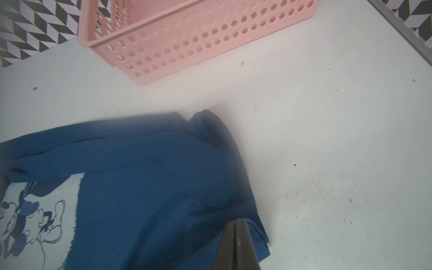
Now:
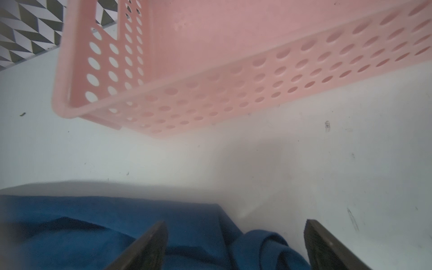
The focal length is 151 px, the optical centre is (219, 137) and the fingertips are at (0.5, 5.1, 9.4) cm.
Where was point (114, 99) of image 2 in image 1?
[110, 36]
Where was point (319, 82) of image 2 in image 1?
[241, 33]
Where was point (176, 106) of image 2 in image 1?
[148, 48]
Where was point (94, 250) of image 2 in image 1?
[97, 148]
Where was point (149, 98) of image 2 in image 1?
[131, 39]
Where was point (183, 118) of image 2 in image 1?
[154, 62]
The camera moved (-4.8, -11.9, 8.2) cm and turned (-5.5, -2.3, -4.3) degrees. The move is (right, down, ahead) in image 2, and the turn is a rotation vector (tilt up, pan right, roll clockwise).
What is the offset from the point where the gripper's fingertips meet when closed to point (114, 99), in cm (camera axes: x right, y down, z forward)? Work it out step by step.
Same point in image 1: (110, 36)
Lens distortion: small, but non-square pixels can throw off triangulation
Depth ≈ 9.4 cm
Right of the camera = (x − centre x) × depth ÷ focal length = (114 − 219) × 9.4 ÷ 151 = -6.5 cm
Down from the camera = (y − centre y) × depth ÷ focal length = (99 − 137) × 9.4 ÷ 151 = -2.4 cm
Offset = (right, down, depth) − fingertips = (-6.5, -2.4, 9.4) − (0.5, 5.1, 9.4) = (-7.0, -7.5, 0.0) cm
Between the fingers? no
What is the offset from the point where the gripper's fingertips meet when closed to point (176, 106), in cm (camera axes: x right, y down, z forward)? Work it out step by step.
Same point in image 1: (148, 48)
Lens distortion: small, but non-square pixels can throw off triangulation
Depth ≈ 11.5 cm
Right of the camera = (x − centre x) × depth ÷ focal length = (176 − 219) × 11.5 ÷ 151 = -3.3 cm
Down from the camera = (y − centre y) × depth ÷ focal length = (106 − 137) × 11.5 ÷ 151 = -2.4 cm
Offset = (right, down, depth) − fingertips = (-3.3, -2.4, 11.5) − (0.5, 5.1, 9.4) = (-3.8, -7.5, 2.1) cm
Between the fingers? no
